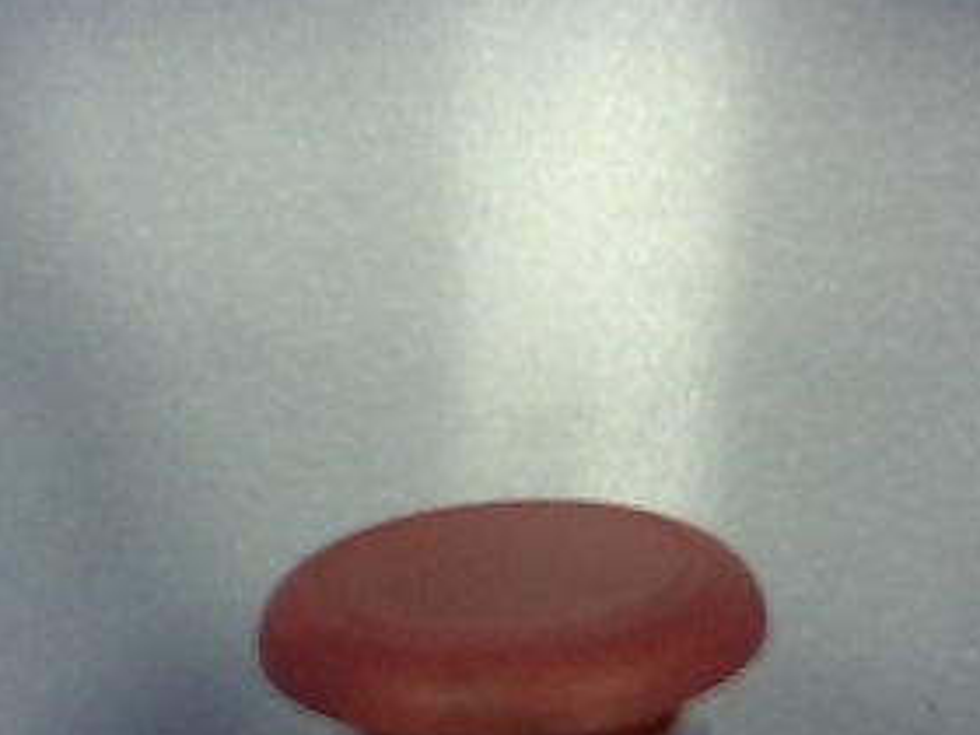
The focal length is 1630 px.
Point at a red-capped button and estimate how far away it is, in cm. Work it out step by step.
Position in the image: (526, 635)
Endpoints: (260, 638), (761, 638)
Apparent size = 761 - 260 = 501 px
Real size ~ 4.2 cm
Depth = focal length * real size / apparent size = 1630 * 4.2 / 501 = 13.7 cm
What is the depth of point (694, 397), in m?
0.17
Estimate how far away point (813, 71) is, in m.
0.16
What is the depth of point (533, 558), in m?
0.15
